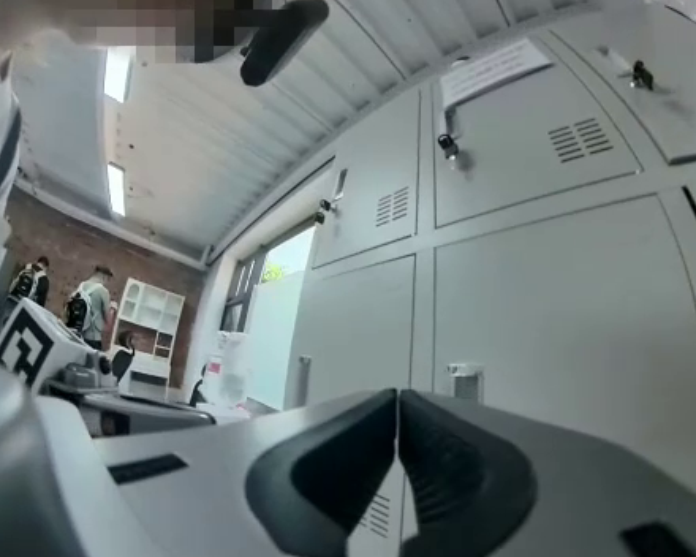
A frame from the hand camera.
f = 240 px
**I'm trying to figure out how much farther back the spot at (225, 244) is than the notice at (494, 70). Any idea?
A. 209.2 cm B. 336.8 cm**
B

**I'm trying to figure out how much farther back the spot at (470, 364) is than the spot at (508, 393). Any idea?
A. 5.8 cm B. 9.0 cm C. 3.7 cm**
C

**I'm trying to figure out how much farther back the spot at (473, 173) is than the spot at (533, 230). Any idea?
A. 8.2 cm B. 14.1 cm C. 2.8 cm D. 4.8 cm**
A

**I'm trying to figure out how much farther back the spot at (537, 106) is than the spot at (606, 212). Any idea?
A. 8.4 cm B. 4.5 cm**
A

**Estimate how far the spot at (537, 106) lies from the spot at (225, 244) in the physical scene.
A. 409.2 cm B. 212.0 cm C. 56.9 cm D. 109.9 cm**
A

